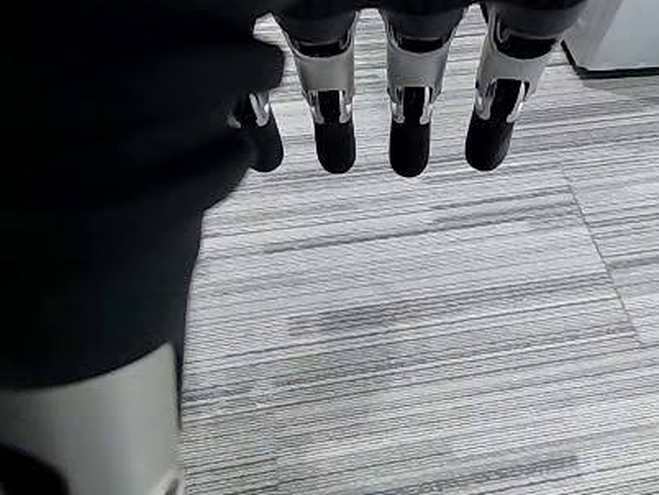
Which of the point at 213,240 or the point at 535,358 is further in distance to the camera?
the point at 213,240

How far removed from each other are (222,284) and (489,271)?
34.4cm

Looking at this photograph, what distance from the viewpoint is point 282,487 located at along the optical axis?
0.549 metres

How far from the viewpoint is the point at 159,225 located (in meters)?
0.056

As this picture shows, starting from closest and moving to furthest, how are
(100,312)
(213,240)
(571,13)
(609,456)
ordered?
(100,312), (571,13), (609,456), (213,240)

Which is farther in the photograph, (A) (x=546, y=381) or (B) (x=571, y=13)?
(A) (x=546, y=381)

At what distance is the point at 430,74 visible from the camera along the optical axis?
0.450 feet

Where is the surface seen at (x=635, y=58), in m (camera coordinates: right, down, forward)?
(0.484, -0.300, 0.806)

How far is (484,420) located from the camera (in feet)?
1.825

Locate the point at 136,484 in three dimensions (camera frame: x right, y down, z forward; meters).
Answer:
(-0.023, 0.029, 0.064)

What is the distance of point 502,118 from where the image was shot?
0.479 feet

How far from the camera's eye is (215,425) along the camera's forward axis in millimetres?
586

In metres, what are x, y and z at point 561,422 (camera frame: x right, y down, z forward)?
(0.255, 0.192, 0.548)

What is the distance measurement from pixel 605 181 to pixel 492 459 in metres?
0.434

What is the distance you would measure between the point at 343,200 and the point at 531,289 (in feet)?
0.921

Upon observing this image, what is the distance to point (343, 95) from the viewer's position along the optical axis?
0.153m

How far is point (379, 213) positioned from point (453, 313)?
6.97 inches

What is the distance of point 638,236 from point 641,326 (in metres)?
0.136

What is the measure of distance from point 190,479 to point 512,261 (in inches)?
18.14

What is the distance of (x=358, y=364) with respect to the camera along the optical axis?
24.00 inches

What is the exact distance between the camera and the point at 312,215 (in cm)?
72.3

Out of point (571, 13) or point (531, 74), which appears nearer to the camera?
point (571, 13)

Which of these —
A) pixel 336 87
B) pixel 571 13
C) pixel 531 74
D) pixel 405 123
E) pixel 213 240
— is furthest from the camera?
pixel 213 240
